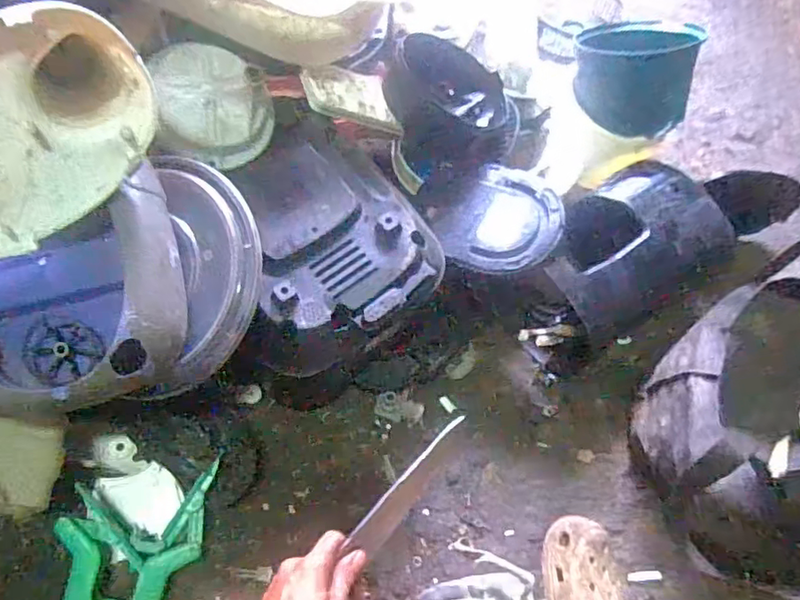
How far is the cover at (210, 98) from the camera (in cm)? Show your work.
Opposite edges: (157, 105), (274, 106)
True size: about 12.9 cm
Size in pixels = sqrt((274 - 157)^2 + (106 - 105)^2) = 117 px
Focal length: about 570 px
Depth = focal length * true size / size in pixels = 570 * 12.9 / 117 = 62.8 cm
